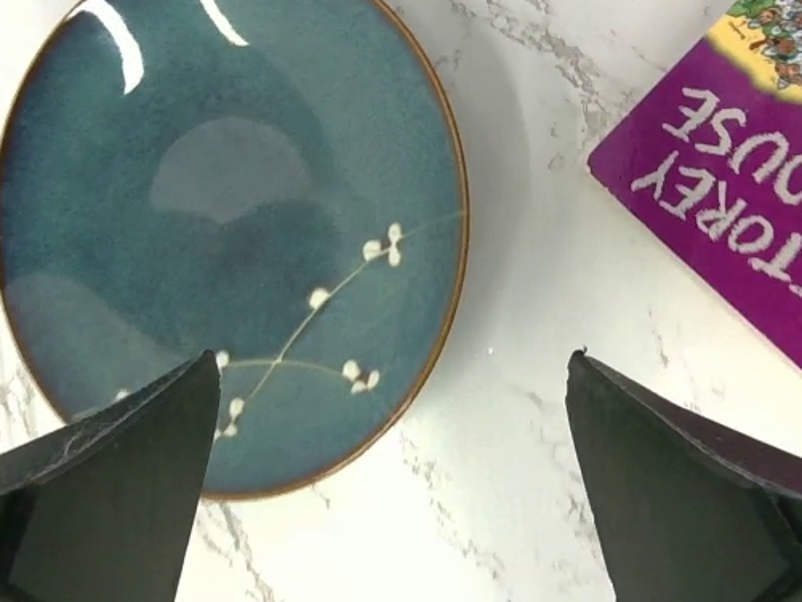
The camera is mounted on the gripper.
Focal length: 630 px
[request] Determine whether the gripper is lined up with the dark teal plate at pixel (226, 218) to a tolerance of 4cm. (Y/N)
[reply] N
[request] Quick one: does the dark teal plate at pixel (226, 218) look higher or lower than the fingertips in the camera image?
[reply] higher
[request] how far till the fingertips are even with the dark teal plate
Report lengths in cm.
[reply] 11cm
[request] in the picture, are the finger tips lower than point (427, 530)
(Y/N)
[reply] N
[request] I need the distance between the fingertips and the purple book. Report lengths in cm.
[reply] 14cm
